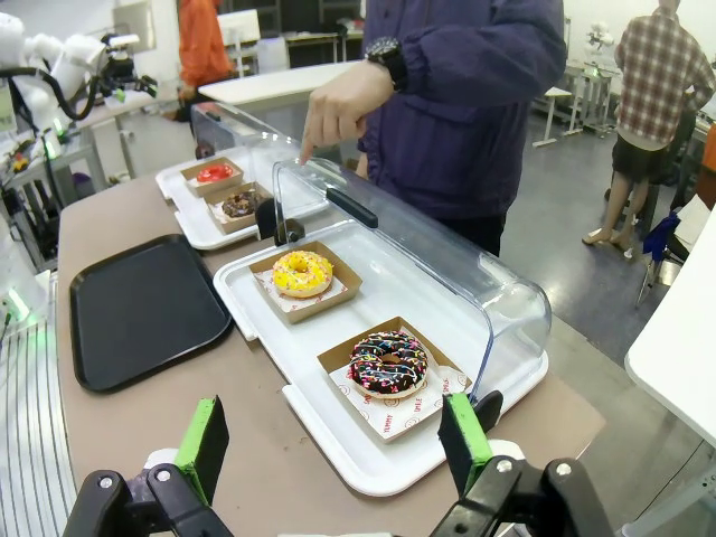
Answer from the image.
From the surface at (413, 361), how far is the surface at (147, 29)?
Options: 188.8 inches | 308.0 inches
188.8 inches
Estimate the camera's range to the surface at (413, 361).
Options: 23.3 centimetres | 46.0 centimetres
46.0 centimetres
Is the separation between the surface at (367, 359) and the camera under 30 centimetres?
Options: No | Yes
No
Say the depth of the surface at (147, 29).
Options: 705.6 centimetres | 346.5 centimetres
346.5 centimetres
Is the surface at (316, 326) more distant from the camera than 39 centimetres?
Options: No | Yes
Yes
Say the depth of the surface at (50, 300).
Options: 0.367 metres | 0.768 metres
0.768 metres
